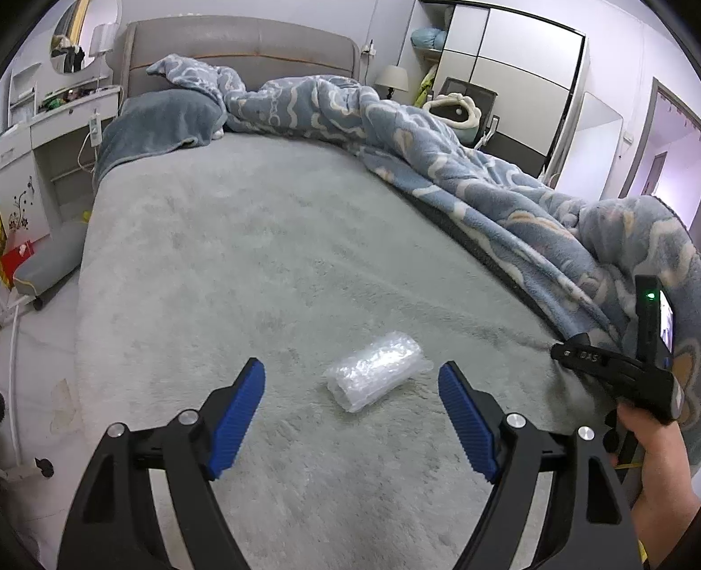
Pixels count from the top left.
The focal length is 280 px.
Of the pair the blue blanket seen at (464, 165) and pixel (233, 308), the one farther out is the blue blanket seen at (464, 165).
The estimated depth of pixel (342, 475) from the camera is 13.4 centimetres.
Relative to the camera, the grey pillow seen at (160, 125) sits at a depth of 52.4 centimetres.
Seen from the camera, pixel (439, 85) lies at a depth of 170.9 centimetres.
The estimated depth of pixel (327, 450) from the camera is 14.6 centimetres.
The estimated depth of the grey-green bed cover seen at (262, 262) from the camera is 26.9 centimetres.
